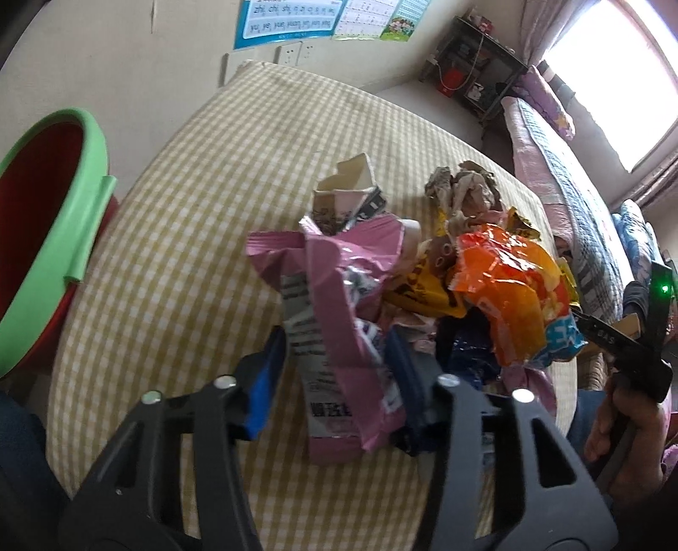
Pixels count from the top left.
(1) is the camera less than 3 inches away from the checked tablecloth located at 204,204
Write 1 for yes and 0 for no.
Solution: 0
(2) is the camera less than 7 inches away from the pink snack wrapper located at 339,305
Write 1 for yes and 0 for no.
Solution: 1
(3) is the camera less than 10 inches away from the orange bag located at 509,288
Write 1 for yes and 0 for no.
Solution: 1
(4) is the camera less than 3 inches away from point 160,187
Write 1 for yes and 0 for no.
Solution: 0
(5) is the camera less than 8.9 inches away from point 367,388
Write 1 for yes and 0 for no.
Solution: 1
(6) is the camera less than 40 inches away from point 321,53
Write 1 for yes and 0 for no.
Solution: 1
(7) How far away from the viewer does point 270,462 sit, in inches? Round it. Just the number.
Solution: 4
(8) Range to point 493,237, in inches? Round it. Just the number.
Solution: 6
